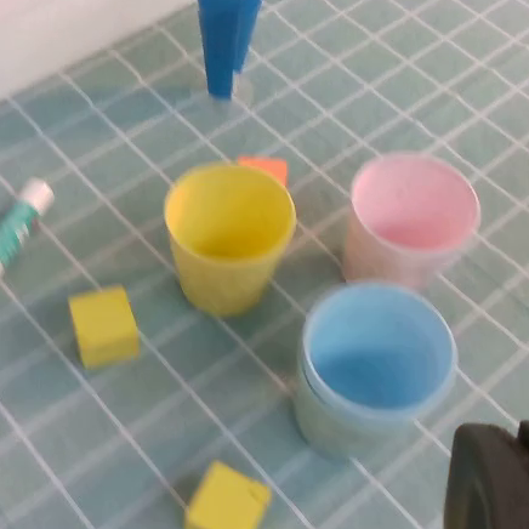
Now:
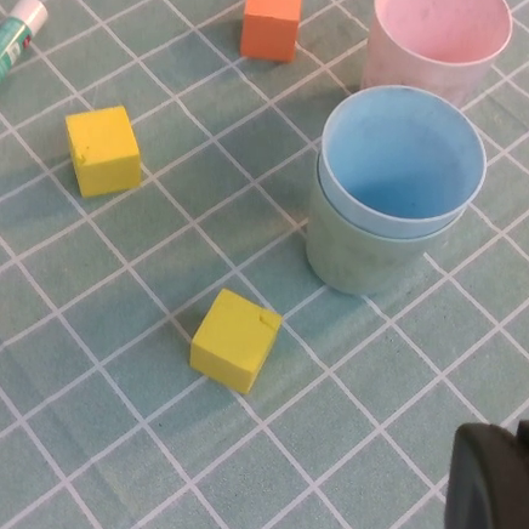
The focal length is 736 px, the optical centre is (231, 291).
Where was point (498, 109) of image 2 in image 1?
[473, 268]
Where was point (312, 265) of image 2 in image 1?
[300, 429]
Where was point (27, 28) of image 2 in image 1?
[35, 212]
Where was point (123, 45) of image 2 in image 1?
[123, 219]
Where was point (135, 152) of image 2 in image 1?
[132, 328]
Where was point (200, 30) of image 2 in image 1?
hidden
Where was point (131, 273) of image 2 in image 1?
[130, 441]
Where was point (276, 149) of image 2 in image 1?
[264, 313]
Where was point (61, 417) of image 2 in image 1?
out of view
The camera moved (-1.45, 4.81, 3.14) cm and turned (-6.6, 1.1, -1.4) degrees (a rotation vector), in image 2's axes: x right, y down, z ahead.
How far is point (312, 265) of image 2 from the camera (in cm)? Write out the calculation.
Same point in image 1: (300, 429)
Lens distortion: small
With the camera's turn undone = (300, 429) rotated by (6.6, -1.1, 1.4) degrees = (283, 344)
Shift in y = 344 - 265 = 79 px
Pixels from centre = 344 - 291 = 53 px
Depth = (focal length * move down - pixels from centre * move ahead) / shift = (736 * 4.81 - 53 * 3.14) / 79 = (3540.16 - 166.42) / 79 = 3373.74 / 79 = 42.7 cm
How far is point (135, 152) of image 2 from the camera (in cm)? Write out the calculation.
Same point in image 1: (132, 328)
Lens distortion: small
With the camera's turn undone = (132, 328) rotated by (6.6, -1.1, 1.4) degrees = (118, 240)
Shift in y = 240 - 152 = 88 px
Pixels from centre = 240 - 291 = -51 px
Depth = (focal length * move down - pixels from centre * move ahead) / shift = (736 * 4.81 - (-51) * 3.14) / 88 = (3540.16 - (-160.14)) / 88 = 3700.3 / 88 = 42.0 cm
